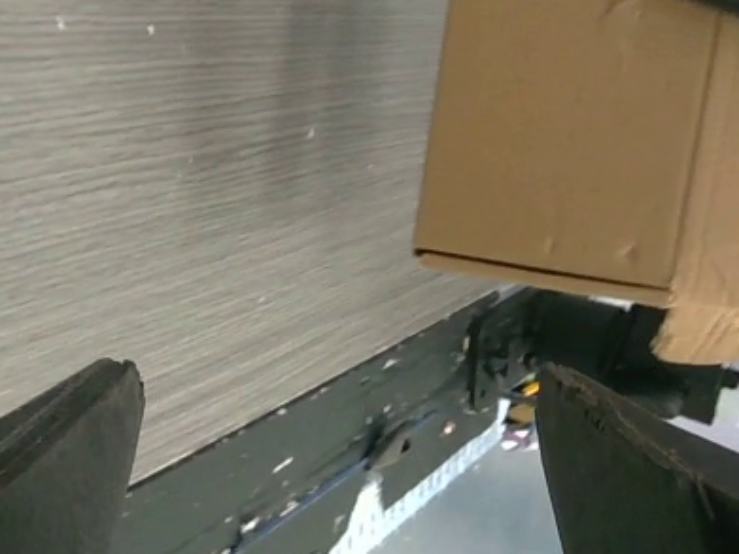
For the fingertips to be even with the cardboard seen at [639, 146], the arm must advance 10.4 centimeters.
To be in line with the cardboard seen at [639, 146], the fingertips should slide 9.6 centimeters right.
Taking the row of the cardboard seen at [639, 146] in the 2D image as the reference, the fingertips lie below it.
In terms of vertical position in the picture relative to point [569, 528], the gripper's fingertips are further up.
